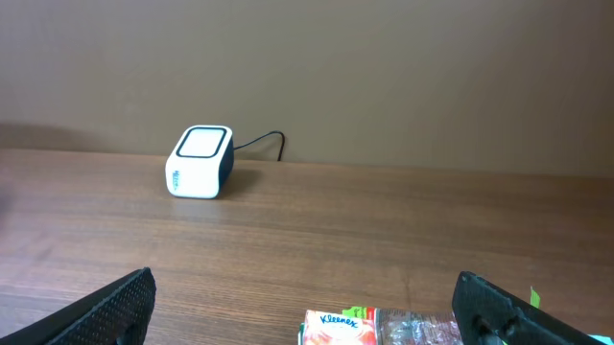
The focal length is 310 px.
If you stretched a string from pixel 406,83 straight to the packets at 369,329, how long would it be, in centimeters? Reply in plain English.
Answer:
The 3D distance between pixel 406,83 and the packets at 369,329 comes to 44.7 centimeters.
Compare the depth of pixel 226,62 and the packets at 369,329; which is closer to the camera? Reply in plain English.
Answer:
Of the packets at 369,329 and pixel 226,62, the one nearer the lens is the packets at 369,329.
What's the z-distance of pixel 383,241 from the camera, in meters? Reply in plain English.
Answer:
Relative to the camera, pixel 383,241 sits at a depth of 0.409 meters.
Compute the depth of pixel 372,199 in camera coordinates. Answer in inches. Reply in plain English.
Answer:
The distance from the camera to pixel 372,199 is 19.9 inches.
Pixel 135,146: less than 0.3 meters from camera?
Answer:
No
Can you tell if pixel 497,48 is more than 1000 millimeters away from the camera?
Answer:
No
